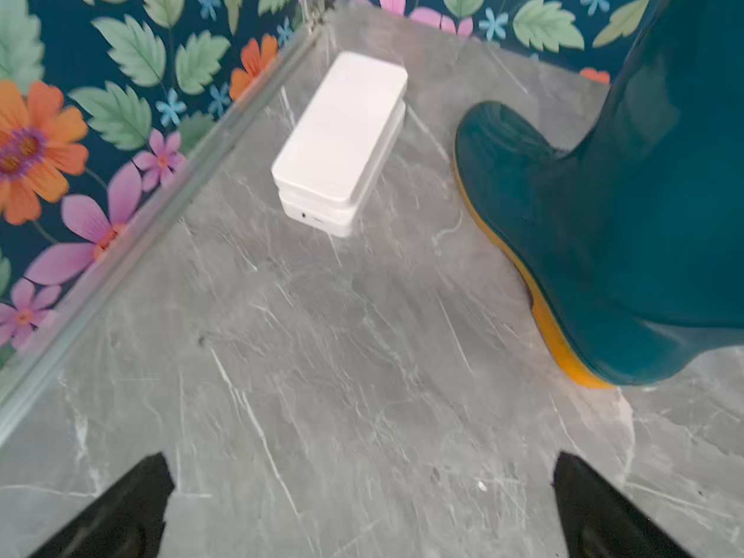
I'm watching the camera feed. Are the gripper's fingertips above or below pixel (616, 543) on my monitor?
above

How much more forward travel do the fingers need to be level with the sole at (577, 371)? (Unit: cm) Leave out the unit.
15.1

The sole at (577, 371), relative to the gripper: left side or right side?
right

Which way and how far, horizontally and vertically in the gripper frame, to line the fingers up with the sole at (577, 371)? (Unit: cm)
right by 14.8 / down by 11.0

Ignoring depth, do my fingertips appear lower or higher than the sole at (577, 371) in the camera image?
lower

